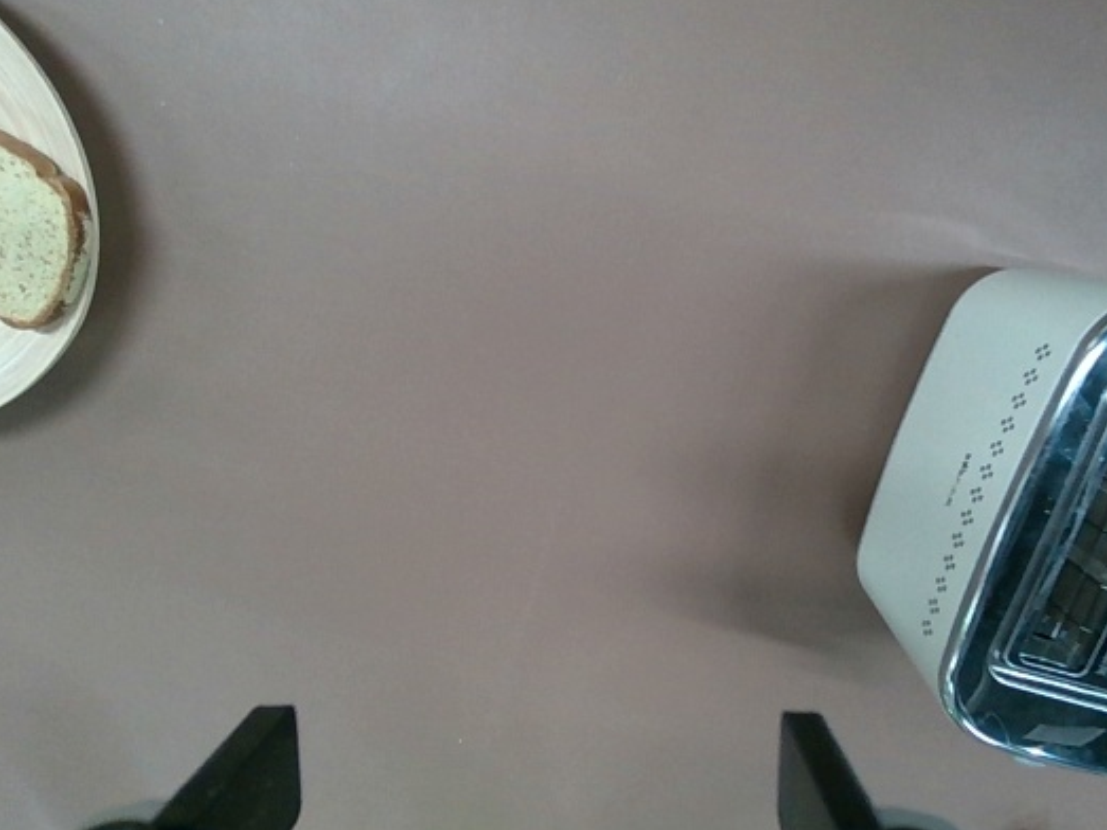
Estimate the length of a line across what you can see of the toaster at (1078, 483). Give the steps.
True size ≈ 24.9 cm
Opposite edges: (1042, 761), (1104, 285)
Apparent size = √((1104 - 1042)² + (761 - 285)²) = 480 px
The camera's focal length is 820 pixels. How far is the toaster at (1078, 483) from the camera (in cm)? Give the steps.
Depth = focal length · true size / apparent size = 820 · 24.9 / 480 = 42.5 cm
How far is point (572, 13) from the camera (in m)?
0.498
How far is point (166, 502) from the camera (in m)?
0.587
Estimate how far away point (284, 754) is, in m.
0.142
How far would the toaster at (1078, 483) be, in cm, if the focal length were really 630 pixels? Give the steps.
Depth = focal length · true size / apparent size = 630 · 24.9 / 480 = 32.7 cm
